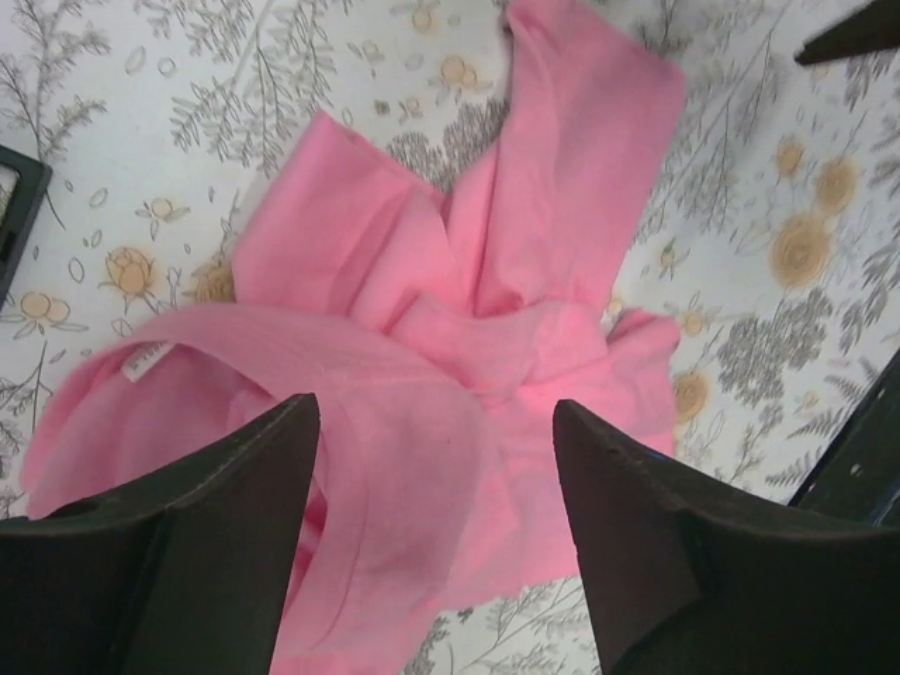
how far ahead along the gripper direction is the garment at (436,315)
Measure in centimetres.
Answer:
7.3 cm
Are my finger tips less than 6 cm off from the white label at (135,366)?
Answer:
no
